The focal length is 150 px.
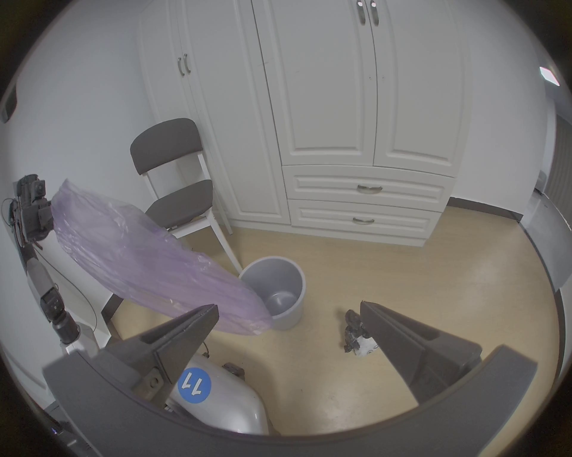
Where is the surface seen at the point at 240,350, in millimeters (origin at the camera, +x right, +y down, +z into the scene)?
(-179, 487, 505)

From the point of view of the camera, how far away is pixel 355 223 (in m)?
0.773

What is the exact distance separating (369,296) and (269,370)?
507 mm

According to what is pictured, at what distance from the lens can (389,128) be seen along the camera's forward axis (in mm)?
438

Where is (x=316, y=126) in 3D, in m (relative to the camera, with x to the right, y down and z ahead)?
(0.119, -0.399, 0.528)

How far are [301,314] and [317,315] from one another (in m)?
0.070

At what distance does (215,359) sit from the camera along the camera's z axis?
1.569ft

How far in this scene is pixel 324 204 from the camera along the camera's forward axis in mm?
759

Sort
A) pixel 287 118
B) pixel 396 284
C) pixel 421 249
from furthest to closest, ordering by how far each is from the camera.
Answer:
pixel 421 249
pixel 396 284
pixel 287 118

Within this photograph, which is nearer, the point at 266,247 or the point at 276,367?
the point at 276,367

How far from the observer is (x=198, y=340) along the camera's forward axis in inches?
2.56

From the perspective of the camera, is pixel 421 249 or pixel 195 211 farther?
pixel 421 249

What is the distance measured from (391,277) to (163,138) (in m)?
1.321

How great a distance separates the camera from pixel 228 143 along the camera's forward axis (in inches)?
26.78

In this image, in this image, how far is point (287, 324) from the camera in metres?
0.494

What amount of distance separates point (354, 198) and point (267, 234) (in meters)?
0.584

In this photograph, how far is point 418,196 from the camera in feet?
1.821

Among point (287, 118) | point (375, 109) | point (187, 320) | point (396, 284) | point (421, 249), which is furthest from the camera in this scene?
point (421, 249)

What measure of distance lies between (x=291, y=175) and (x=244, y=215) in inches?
17.65

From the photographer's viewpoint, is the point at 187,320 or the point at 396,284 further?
the point at 396,284

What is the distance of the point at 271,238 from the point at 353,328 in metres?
0.687

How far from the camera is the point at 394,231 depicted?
0.716 metres

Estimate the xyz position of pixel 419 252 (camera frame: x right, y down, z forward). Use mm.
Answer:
(763, 131, 706)
